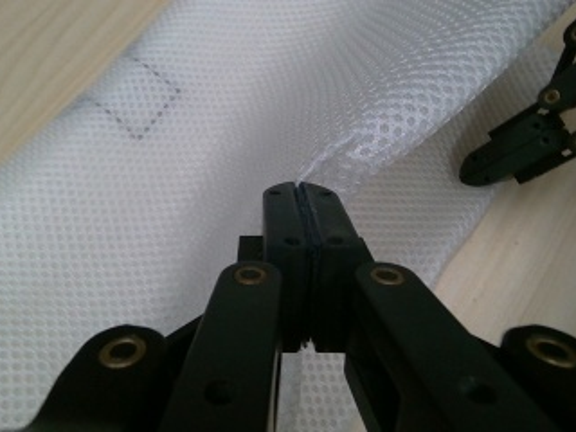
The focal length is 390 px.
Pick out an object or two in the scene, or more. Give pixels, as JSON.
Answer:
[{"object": "fabric", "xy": [375, 135]}]

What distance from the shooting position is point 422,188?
19.0 cm

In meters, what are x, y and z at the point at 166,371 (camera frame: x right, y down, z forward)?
(-0.019, 0.024, 0.060)

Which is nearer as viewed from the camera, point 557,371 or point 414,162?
point 557,371

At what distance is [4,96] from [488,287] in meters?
0.26

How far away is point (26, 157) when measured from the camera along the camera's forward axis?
0.580 feet

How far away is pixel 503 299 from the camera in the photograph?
0.592ft

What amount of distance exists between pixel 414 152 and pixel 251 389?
16.7 centimetres

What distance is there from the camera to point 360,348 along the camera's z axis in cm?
7.7

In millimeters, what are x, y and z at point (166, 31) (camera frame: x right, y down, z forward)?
(-63, -95, 198)

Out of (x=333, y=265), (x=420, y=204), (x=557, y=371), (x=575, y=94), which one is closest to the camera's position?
(x=557, y=371)

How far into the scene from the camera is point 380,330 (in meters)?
0.07

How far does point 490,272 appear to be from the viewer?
0.18 meters

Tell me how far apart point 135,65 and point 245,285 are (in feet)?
0.54

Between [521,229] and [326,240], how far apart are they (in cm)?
14.8

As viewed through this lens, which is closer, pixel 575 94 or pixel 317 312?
pixel 317 312

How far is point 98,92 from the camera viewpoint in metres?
0.19

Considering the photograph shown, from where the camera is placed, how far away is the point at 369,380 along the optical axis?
73 millimetres
